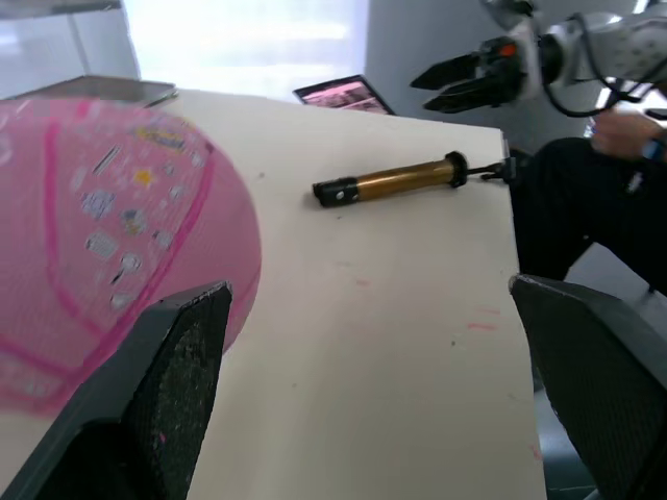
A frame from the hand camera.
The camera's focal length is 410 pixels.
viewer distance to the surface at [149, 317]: 2.8 inches
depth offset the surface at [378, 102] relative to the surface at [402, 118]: 10.6 inches
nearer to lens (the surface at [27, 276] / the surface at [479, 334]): The surface at [27, 276]
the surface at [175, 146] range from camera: 7.5 inches
